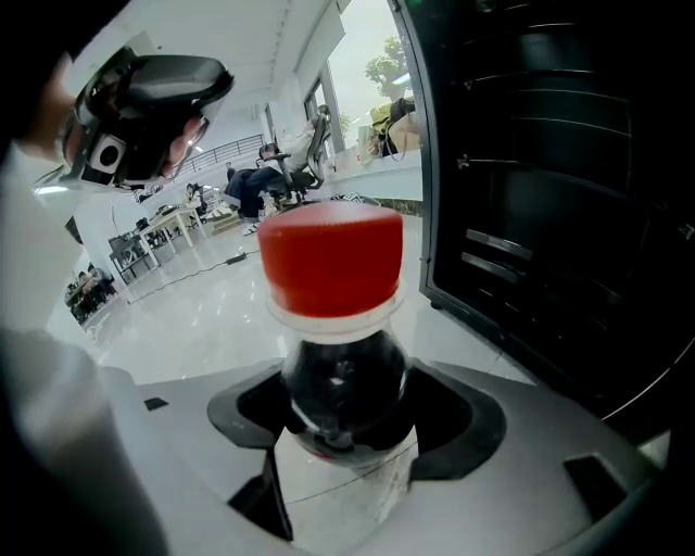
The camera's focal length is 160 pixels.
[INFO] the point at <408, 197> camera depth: 924 mm
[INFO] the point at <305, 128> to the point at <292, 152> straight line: 348 mm
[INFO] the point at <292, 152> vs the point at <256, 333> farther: The point at <292, 152>
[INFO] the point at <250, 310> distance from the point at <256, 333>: 114 mm
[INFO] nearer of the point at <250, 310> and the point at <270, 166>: The point at <250, 310>
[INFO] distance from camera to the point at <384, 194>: 1108 mm
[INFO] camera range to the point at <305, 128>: 1263 mm
